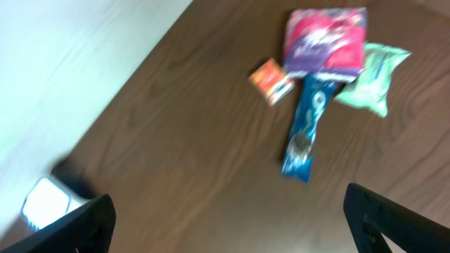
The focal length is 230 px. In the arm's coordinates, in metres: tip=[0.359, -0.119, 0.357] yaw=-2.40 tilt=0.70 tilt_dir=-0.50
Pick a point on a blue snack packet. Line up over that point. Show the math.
Blue snack packet: at (319, 88)
Going straight down, the gripper lands at: (273, 185)
Offset right in the picture ≈ 0.094 m
Offset up in the picture ≈ 0.175 m
Picture right, in the arm's axes = (cos(yaw), sin(yaw)) = (cos(-2.40), sin(-2.40)) = (-0.737, -0.675)
Picture up, in the arm's axes = (-sin(yaw), cos(yaw)) = (0.675, -0.737)
Move = offset right · picture right + offset up · picture up = 0.094 · (-0.737, -0.675) + 0.175 · (0.675, -0.737) = (0.049, -0.192) m
Goal = tip + move = (0.359, -0.119) + (0.049, -0.192) = (0.408, -0.311) m
Length of the move = √(0.049² + (-0.192)²) = 0.198 m
Lined up before the move (within 0.02 m)? 0.198 ≥ 0.02, so no
